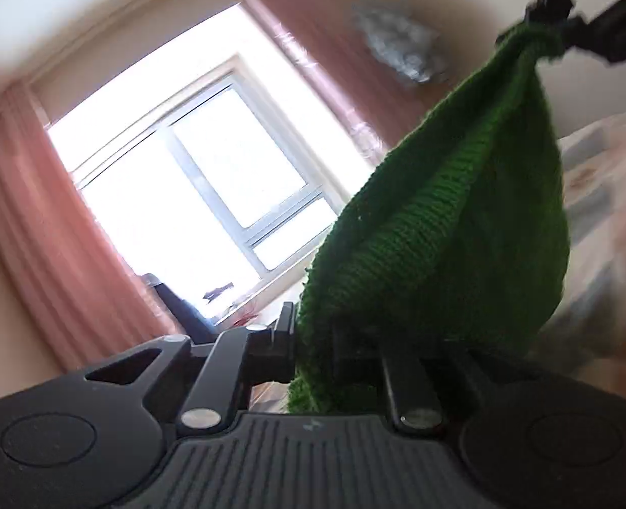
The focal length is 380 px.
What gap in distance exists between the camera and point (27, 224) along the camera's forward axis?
172.8 centimetres

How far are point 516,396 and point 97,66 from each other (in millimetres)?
2734

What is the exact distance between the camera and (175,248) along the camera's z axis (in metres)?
2.735

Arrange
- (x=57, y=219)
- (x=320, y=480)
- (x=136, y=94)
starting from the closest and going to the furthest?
(x=320, y=480), (x=57, y=219), (x=136, y=94)

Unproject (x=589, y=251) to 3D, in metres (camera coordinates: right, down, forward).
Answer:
(0.371, 0.006, 0.404)

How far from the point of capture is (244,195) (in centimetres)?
296.0

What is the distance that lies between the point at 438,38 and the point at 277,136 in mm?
1532

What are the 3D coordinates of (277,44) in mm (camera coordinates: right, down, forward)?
(-233, -1368, 2180)

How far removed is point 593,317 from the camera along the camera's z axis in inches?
12.30

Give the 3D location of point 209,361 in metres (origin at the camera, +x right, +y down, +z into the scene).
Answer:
(-0.024, 0.026, 0.085)

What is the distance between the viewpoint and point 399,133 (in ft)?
6.947

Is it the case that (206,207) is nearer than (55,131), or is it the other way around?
(55,131)

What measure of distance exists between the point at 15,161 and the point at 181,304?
1.429 meters

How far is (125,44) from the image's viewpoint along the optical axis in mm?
2011

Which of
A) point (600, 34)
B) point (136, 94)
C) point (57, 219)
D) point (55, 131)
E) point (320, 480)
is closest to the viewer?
point (320, 480)

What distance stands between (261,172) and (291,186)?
0.889ft

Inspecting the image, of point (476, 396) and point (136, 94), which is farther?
point (136, 94)

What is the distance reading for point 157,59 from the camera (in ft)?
7.513

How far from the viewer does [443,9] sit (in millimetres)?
1782

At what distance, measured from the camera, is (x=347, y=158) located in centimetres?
254.9

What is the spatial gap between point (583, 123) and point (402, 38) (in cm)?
113.5

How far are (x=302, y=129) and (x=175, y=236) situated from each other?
4.283ft

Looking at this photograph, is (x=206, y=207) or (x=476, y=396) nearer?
(x=476, y=396)
